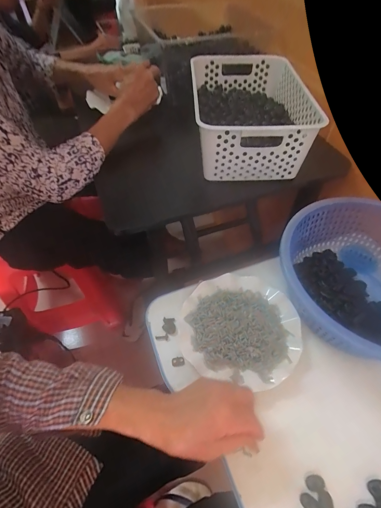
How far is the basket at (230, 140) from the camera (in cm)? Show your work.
Edge pixels: (195, 119), (328, 119)
Real span ≈ 27.0 cm
Span in pixels = 328 − 195 = 133 px
Focal length ≈ 270 px
Distance from the camera = focal length × real span ÷ span in pixels = 270 × 27.0 ÷ 133 = 54.8 cm
